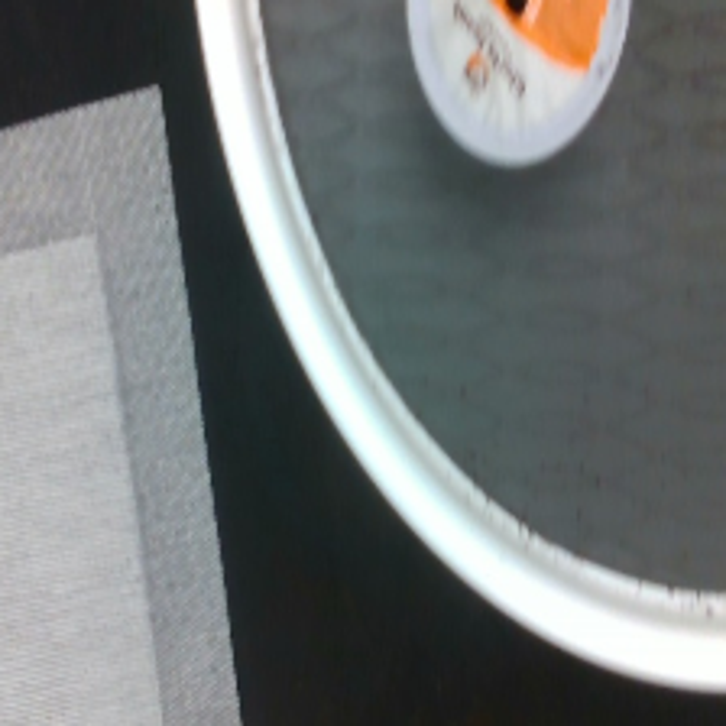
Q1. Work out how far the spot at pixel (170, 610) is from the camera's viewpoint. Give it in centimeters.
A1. I'd say 42.6cm.

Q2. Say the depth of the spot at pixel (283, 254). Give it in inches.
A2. 8.9in, roughly.

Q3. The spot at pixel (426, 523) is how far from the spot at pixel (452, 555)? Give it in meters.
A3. Approximately 0.010m.

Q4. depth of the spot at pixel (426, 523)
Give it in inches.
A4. It's about 9.0in away.

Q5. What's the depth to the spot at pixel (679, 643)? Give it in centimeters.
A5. I'd say 22.8cm.

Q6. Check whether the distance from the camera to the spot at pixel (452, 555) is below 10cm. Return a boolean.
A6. False

